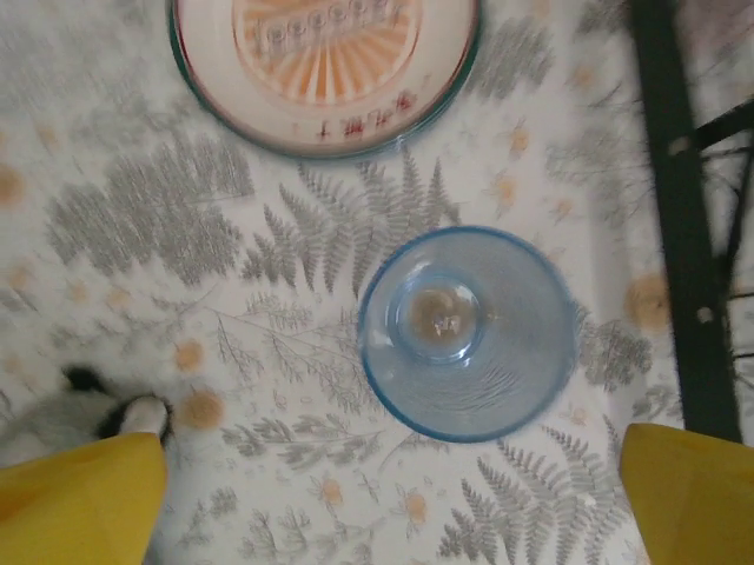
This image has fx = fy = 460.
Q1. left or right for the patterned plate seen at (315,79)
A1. left

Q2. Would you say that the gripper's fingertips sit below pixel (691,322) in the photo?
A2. yes

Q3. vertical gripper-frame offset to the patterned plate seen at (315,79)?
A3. up 6 cm

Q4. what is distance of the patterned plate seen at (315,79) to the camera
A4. 30 cm

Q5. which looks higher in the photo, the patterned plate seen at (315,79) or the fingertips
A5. the patterned plate seen at (315,79)

